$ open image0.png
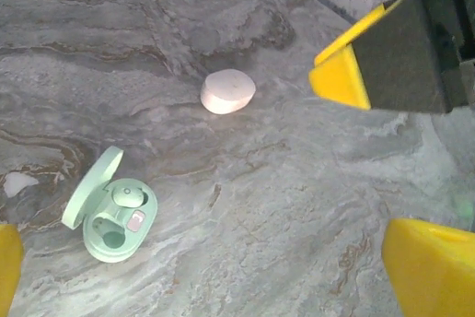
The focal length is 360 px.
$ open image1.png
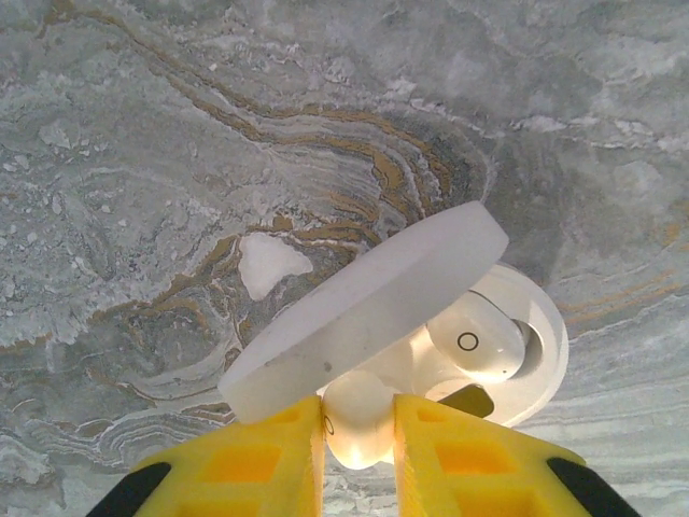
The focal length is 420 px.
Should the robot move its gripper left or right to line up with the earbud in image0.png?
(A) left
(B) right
A
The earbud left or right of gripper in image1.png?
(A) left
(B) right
B
